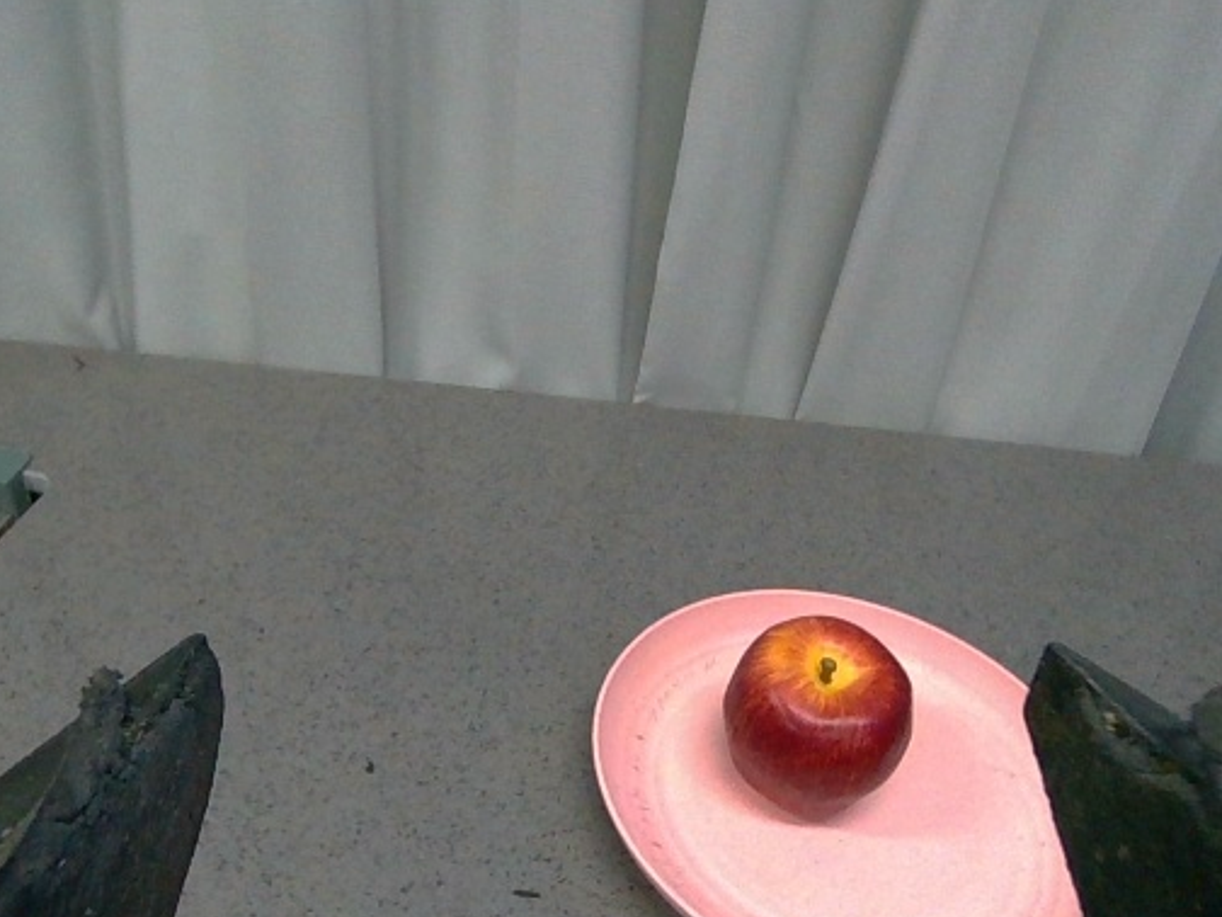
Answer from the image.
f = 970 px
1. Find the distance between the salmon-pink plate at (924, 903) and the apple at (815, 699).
It comes to 9.5 cm.
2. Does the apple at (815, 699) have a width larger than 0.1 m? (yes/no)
No.
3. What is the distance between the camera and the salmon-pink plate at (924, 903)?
It's about 39.6 cm away.
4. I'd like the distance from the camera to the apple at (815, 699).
That's 39.7 cm.
